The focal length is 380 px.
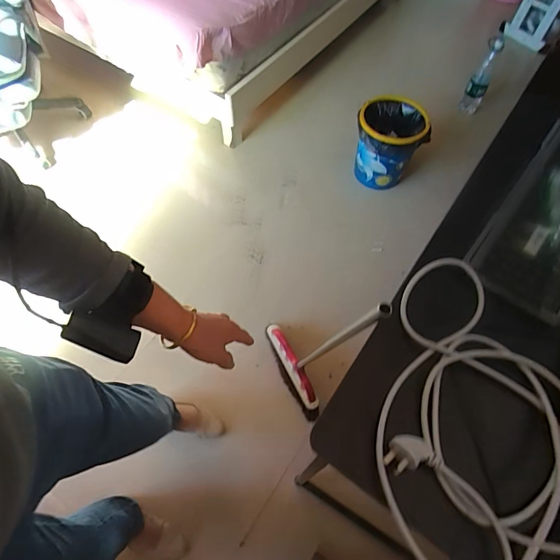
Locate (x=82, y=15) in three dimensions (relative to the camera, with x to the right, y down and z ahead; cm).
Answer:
(-89.8, -120.4, 171.6)

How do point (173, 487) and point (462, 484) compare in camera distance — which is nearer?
point (462, 484)

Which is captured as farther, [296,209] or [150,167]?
[150,167]

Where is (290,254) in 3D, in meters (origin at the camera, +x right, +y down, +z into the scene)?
(0.041, -0.098, 1.468)

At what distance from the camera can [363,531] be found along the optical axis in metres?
1.00

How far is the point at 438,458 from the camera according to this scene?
0.42m

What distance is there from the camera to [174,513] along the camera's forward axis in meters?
1.04

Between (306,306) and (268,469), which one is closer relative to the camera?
(268,469)

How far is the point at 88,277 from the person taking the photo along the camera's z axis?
367 millimetres

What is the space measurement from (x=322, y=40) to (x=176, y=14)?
2.155ft

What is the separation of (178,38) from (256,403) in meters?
1.29

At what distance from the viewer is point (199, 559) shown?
1.02m

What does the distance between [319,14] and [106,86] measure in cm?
127.8

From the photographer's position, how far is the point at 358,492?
998 mm

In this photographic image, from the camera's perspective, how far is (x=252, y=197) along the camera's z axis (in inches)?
62.89

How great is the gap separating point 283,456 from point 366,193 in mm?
1088

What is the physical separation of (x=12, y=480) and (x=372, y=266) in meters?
1.27

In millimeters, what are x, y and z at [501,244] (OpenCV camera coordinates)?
(332, -53, 563)

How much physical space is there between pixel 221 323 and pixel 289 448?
2.592 ft

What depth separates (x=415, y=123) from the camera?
1406mm

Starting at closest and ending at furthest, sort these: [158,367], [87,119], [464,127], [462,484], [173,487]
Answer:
1. [462,484]
2. [173,487]
3. [158,367]
4. [464,127]
5. [87,119]

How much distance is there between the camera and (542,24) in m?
1.82

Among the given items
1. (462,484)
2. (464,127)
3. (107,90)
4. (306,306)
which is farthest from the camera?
(107,90)
